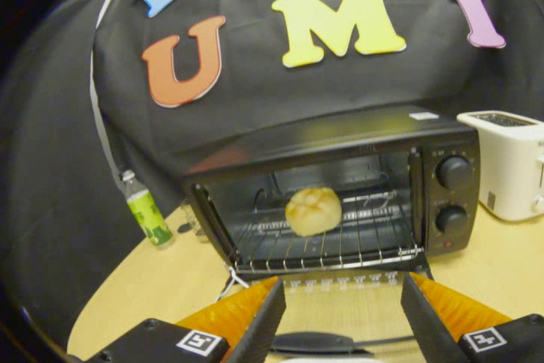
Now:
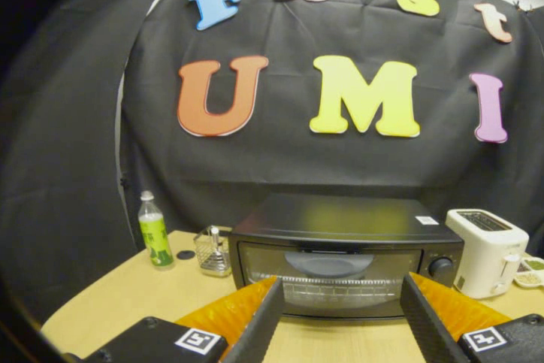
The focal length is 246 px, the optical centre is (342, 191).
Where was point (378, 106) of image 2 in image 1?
[352, 28]
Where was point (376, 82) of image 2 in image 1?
[344, 7]
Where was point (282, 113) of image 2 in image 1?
[251, 59]
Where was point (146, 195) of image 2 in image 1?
[127, 174]
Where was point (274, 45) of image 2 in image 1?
[228, 4]
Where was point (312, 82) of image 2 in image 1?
[275, 23]
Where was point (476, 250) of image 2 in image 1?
[499, 151]
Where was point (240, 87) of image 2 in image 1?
[204, 49]
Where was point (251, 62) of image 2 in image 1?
[208, 24]
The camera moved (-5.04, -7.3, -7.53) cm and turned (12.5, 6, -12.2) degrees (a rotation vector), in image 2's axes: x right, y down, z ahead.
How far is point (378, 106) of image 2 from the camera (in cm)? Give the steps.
In image 1: (352, 28)
Lens distortion: too large to triangulate
Depth ≈ 71.4 cm
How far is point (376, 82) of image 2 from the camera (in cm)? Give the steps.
In image 1: (344, 7)
Lens distortion: too large to triangulate
Depth ≈ 71.5 cm
